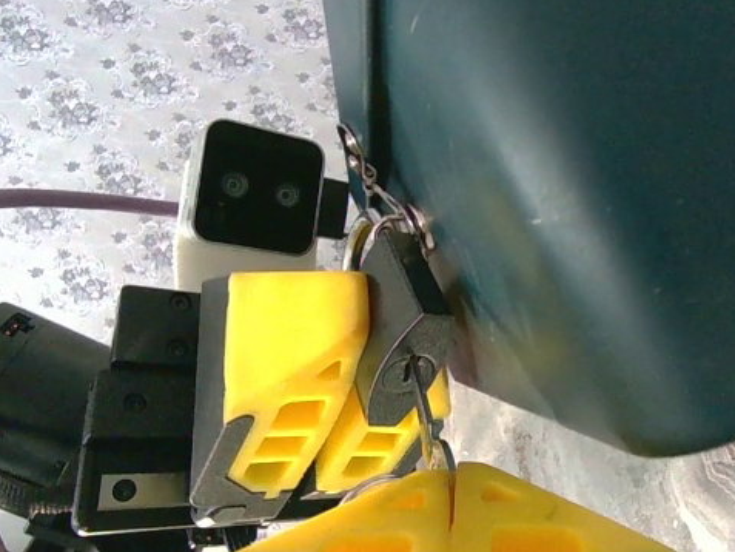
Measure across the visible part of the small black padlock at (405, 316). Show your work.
True span ≈ 4.0 cm
Edge pixels: (403, 418), (408, 234)
Apparent span = √((408 - 403)² + (418 - 234)²) = 184 px
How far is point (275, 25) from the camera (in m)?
0.68
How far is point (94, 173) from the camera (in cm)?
63.3
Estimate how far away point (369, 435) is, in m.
0.15
